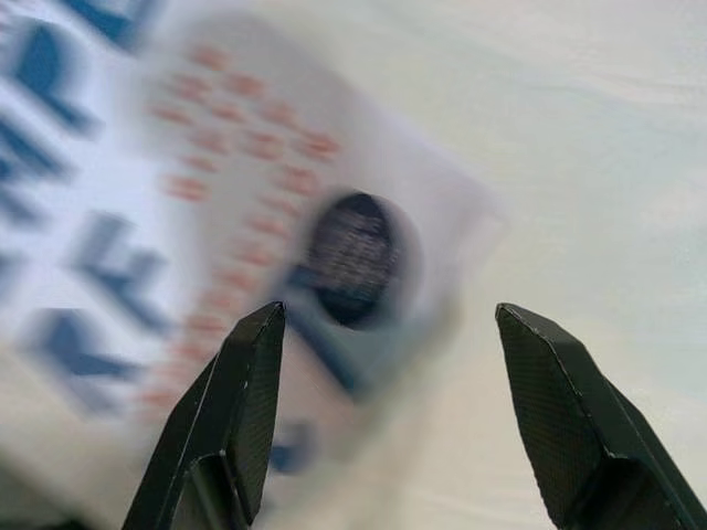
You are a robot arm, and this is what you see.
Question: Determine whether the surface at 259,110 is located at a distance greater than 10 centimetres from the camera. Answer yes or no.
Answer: yes

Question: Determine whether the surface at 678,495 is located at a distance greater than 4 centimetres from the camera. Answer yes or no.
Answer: yes

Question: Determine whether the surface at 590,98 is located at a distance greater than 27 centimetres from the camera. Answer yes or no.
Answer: no

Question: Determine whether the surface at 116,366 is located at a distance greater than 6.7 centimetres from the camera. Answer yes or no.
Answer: yes

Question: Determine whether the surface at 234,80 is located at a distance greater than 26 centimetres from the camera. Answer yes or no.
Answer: no

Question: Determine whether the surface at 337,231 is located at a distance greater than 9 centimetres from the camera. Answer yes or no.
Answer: yes

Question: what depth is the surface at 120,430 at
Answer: roughly 14.9 centimetres

